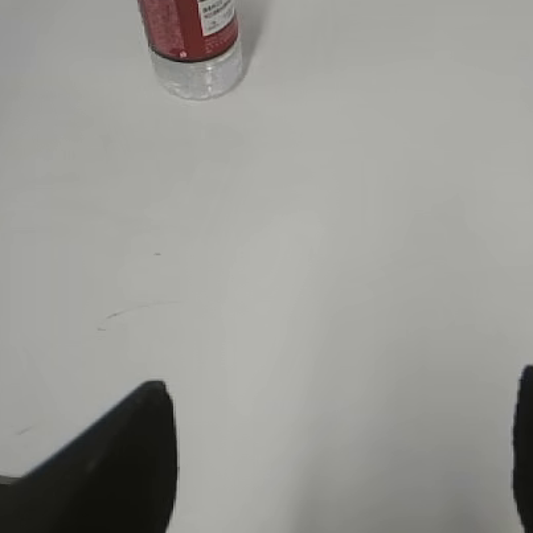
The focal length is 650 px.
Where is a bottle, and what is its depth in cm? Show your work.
Pixel: (192, 27)
Edges: (150, 48), (238, 35)
Size in the image = √((238 - 150)² + (48 - 35)²) = 89 px
True size ≈ 5.7 cm
Depth = focal length × true size / size in the image = 650 × 5.7 / 89 = 41.6 cm
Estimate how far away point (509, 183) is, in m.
0.416
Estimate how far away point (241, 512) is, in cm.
29.3
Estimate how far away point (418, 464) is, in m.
0.309
